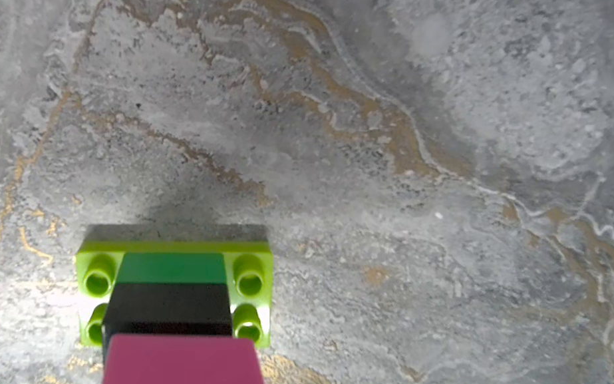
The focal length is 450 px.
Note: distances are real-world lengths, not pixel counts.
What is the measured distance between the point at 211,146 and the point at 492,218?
0.318 ft

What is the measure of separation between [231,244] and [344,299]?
0.147 feet

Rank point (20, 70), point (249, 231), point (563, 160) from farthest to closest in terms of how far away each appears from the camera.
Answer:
point (563, 160) > point (249, 231) > point (20, 70)

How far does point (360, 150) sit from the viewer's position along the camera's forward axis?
155 mm

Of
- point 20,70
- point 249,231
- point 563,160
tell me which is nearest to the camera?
point 20,70

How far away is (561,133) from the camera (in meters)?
0.17

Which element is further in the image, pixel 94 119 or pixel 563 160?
pixel 563 160

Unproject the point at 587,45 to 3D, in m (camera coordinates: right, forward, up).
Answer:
(0.083, 0.165, 0.043)

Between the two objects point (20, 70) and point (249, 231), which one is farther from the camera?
point (249, 231)

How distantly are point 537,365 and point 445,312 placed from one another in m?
0.04

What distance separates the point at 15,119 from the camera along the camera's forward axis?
0.12m

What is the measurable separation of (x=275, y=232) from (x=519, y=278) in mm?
86

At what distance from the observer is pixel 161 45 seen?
13.1cm

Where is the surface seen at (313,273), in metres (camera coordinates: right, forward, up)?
(0.000, 0.162, -0.026)

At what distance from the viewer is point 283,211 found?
6.07 inches

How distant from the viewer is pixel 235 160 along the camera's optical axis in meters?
0.15

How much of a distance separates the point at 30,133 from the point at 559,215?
178 millimetres

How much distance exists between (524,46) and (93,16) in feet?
0.44

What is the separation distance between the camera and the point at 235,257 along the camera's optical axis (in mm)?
145

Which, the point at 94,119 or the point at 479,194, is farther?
the point at 479,194

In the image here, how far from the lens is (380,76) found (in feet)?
0.49

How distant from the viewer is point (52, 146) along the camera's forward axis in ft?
0.42

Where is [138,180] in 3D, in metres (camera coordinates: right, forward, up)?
(-0.056, 0.139, 0.003)
